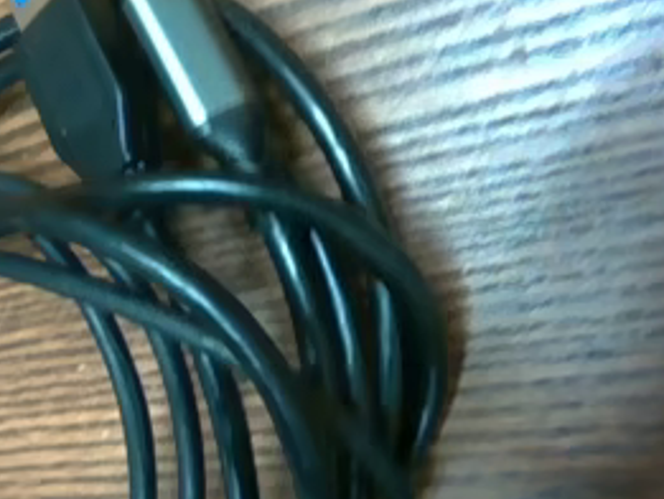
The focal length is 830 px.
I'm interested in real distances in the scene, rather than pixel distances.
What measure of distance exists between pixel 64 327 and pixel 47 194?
1.38 inches

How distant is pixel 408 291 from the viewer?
11.2 cm

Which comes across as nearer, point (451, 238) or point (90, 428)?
point (451, 238)

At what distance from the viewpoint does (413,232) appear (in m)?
0.120

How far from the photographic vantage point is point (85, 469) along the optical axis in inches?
5.59

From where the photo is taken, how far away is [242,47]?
119 mm

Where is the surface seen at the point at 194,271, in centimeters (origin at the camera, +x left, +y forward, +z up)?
(1.8, 10.9, -0.3)

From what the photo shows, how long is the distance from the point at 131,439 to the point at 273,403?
0.109 feet

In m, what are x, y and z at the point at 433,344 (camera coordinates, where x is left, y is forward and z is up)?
(-0.013, 0.115, -0.013)

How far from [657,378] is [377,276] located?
3.6 centimetres

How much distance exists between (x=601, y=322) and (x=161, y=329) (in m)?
0.057

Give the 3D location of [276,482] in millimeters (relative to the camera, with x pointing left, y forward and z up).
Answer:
(9, 129, -36)

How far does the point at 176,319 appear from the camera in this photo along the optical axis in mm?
112

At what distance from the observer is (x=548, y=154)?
0.114 m

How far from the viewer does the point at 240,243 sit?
12.7 centimetres

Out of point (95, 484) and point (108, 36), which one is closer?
point (108, 36)

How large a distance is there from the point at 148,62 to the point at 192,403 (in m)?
0.051

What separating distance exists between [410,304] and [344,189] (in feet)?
0.059

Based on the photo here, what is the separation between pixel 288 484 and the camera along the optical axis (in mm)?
129

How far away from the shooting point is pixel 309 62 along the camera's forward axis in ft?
0.401

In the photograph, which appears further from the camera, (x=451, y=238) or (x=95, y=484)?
(x=95, y=484)
